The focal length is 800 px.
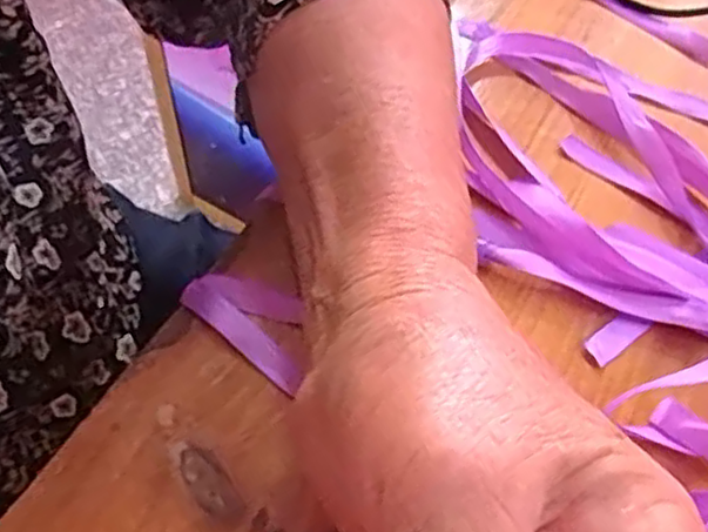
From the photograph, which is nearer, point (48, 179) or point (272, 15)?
point (272, 15)

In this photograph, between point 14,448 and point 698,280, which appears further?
point 14,448

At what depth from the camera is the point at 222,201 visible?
111.5 centimetres

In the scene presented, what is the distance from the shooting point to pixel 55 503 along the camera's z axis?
228 millimetres

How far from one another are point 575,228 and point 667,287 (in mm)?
36

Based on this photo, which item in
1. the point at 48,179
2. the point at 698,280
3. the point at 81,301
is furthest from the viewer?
the point at 81,301

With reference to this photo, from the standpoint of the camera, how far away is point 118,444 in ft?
0.78

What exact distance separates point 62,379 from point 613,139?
24.6 cm

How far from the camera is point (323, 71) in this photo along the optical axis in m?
0.24

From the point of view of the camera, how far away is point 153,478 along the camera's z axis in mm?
230

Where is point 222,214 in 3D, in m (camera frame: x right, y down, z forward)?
(-0.174, -0.070, 1.111)

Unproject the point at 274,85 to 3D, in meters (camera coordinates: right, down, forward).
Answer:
(-0.025, -0.058, 0.261)

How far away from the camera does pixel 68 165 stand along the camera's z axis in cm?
33.1

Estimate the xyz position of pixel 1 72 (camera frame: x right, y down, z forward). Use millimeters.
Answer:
(-119, -66, 287)

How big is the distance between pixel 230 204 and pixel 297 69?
87.6 centimetres

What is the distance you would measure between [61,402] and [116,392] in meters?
0.11

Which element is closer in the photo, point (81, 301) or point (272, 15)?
point (272, 15)

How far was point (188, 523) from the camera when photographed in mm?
223

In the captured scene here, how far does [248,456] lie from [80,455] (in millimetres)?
48

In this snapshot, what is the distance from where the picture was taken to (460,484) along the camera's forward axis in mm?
122

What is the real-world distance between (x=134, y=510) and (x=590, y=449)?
0.458ft

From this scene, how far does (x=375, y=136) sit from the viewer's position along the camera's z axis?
21.6cm

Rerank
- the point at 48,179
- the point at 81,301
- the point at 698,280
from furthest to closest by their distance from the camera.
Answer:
the point at 81,301, the point at 48,179, the point at 698,280
